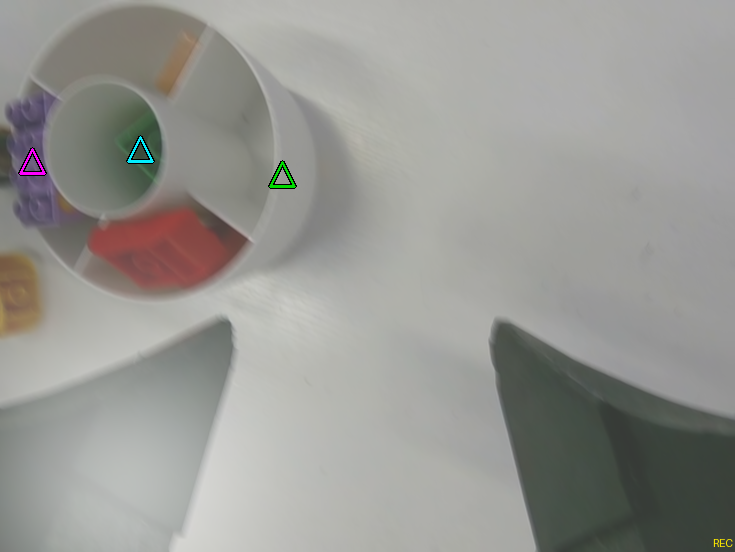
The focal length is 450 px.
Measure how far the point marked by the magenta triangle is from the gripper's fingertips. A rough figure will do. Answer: 20 cm
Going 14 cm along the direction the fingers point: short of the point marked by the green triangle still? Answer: No
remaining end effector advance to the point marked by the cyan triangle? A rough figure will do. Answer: 12 cm
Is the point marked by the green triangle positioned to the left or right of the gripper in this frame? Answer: Left
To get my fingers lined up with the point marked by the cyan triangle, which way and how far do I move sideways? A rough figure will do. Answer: Left: 12 cm
